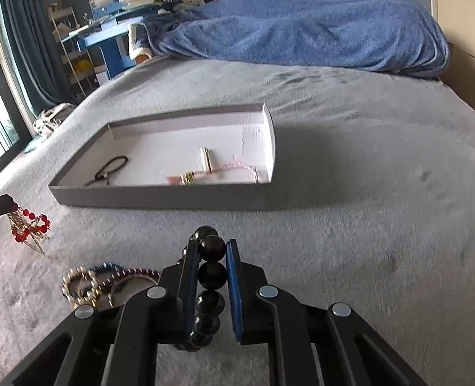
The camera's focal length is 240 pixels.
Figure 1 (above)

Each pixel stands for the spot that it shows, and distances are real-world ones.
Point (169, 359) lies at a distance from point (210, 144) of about 0.28m.
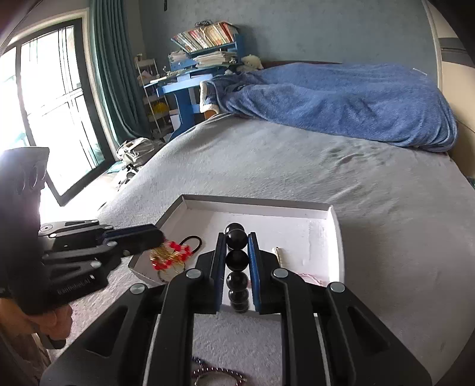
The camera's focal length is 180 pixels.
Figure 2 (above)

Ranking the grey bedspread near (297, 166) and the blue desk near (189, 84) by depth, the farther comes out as the blue desk.
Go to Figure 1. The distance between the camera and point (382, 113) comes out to 0.40m.
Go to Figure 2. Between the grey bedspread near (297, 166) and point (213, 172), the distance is 0.23m.
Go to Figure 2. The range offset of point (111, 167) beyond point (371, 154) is 1.25m.
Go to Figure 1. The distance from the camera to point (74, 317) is 0.06m.
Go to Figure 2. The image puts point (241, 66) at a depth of 1.29m.
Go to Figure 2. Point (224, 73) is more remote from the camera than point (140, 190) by 0.65m.
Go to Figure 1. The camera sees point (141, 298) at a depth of 0.07m.
